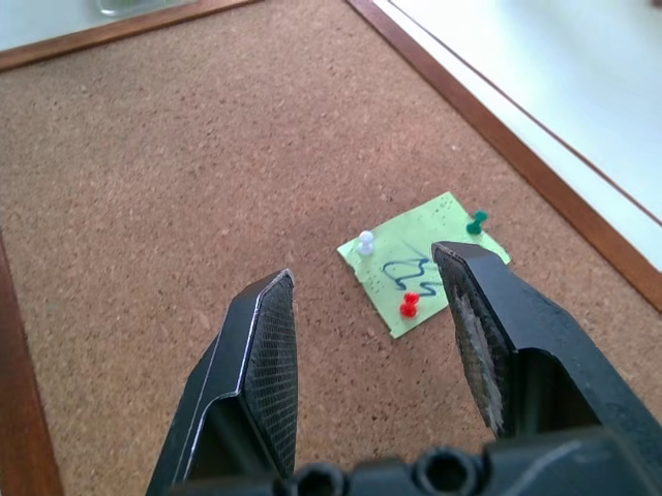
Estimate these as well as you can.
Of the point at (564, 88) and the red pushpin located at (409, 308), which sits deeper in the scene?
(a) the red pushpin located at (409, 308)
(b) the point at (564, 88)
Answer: b
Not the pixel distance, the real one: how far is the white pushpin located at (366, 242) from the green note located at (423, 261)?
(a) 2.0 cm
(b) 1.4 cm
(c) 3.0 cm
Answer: c
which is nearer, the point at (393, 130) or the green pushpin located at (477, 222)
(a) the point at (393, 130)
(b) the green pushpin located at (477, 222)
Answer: b
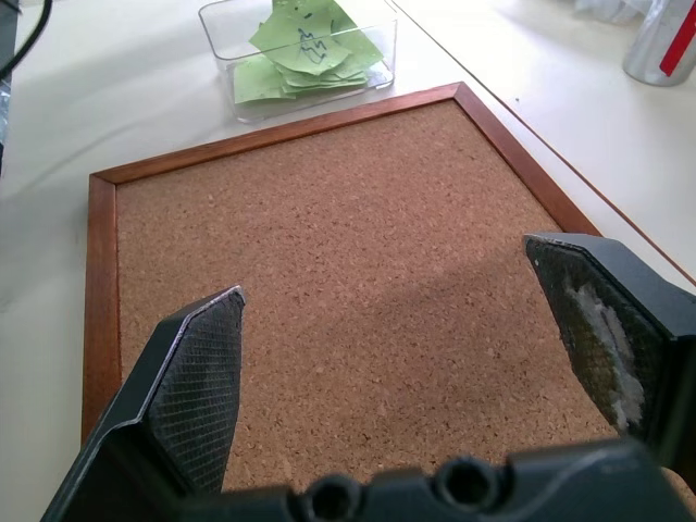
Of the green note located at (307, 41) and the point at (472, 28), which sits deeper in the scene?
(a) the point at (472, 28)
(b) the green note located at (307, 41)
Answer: a
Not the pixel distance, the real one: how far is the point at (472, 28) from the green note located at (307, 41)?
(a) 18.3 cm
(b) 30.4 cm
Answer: a
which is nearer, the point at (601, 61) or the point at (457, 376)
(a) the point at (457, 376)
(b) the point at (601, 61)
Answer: a
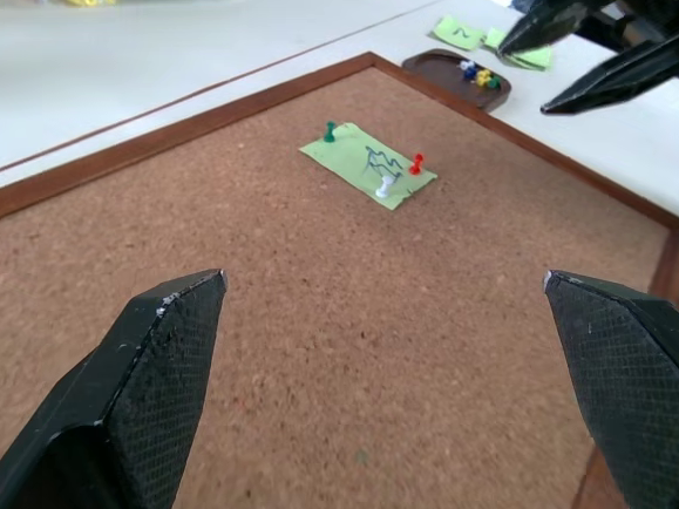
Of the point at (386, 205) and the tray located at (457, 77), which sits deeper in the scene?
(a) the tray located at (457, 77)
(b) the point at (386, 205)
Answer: a
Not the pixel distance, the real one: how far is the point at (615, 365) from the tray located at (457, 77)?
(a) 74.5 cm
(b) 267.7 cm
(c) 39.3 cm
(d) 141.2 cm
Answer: c
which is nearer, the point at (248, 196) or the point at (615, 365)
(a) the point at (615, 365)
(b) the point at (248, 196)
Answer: a
